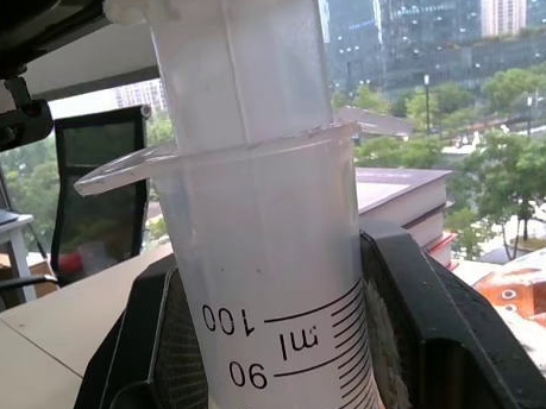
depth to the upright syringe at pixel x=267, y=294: 75 mm
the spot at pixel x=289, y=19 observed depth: 72 mm
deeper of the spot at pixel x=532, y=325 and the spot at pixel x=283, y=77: the spot at pixel x=532, y=325
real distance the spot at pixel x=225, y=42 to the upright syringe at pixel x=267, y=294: 39 mm
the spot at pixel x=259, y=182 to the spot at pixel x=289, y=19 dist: 25 mm
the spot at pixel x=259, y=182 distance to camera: 71 mm
